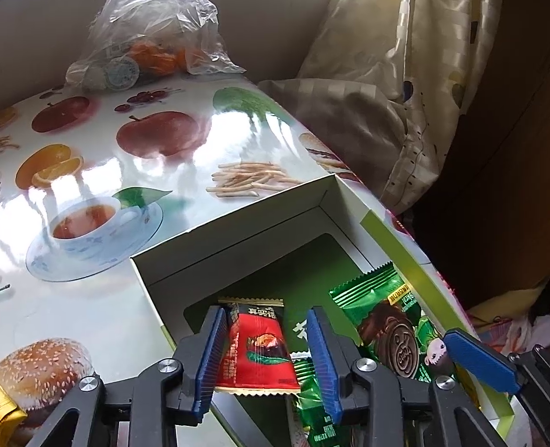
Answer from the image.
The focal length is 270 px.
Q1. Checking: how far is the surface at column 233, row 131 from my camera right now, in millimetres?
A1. 257 mm or so.

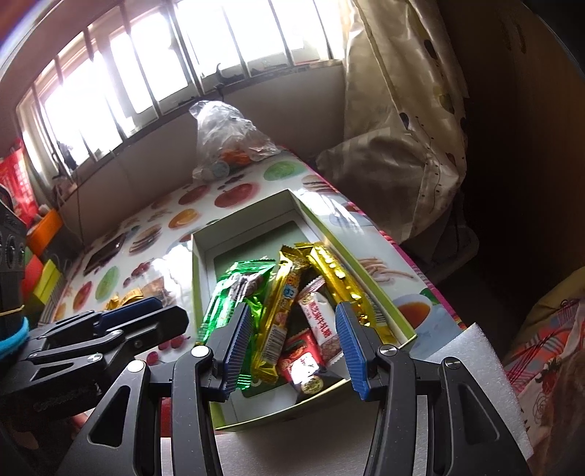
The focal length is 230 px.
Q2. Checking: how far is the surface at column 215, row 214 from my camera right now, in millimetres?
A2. 388 mm or so.

